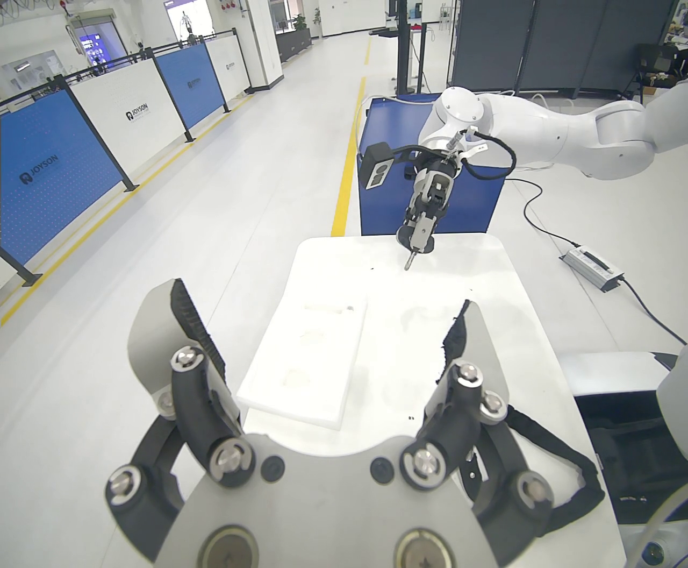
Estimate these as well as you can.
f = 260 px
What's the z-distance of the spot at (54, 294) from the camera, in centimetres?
I'd say 183.2 centimetres.
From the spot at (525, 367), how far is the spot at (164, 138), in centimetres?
~447.9 centimetres
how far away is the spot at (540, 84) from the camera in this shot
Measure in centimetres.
I'd estimate 312.3 centimetres.
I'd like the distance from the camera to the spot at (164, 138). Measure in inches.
About 132.6 inches from the camera.
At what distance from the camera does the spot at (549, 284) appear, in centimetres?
Maybe 132.2 centimetres.
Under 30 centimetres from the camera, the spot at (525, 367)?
no
